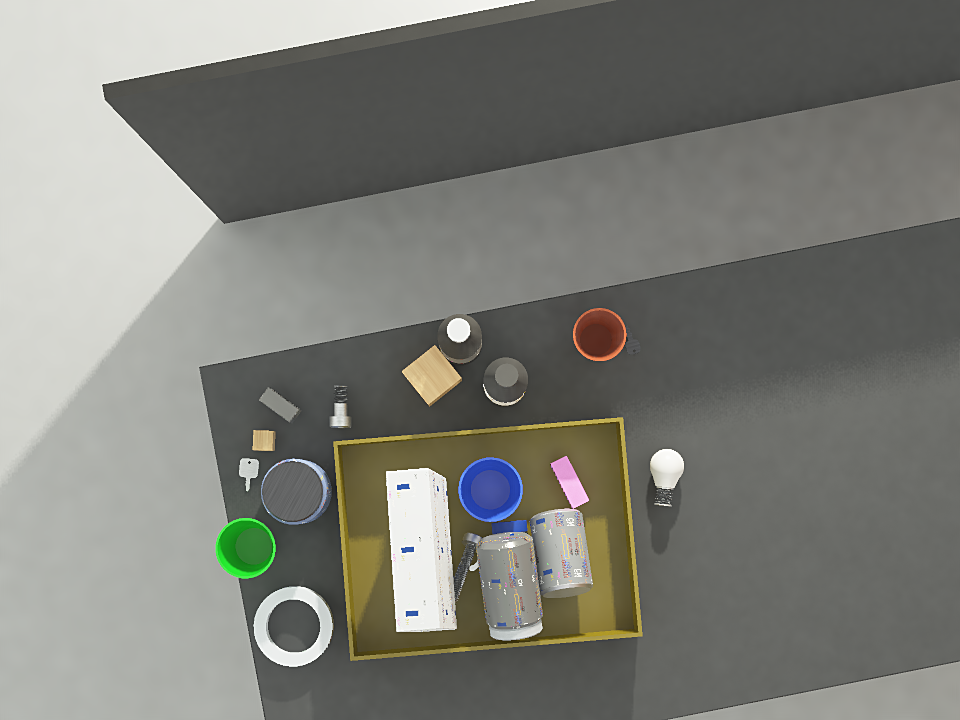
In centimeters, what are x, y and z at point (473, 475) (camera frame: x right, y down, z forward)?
(-0.9, 16.2, 255.9)

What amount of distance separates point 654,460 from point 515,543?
0.25 m

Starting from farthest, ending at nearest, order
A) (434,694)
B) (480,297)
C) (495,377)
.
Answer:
(480,297)
(434,694)
(495,377)

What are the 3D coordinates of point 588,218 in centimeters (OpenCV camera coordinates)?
(19.9, -26.0, 336.0)

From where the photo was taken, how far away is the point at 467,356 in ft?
8.07

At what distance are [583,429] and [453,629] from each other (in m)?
0.34

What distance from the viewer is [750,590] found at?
2574 mm

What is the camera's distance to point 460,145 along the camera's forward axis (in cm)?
306.0

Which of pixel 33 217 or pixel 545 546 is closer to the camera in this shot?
pixel 545 546

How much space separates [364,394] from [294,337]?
77.6 centimetres

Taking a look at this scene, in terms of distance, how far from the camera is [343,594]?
2575 mm

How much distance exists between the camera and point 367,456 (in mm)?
2586

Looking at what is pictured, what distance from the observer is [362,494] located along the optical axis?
258.2cm

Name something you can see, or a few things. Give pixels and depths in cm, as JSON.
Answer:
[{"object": "cup", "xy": [490, 489], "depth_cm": 257.8}]

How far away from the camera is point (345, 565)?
8.212 ft

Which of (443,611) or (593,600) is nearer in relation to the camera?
(443,611)

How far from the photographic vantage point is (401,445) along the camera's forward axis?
8.487ft

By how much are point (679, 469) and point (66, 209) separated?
54.72 inches
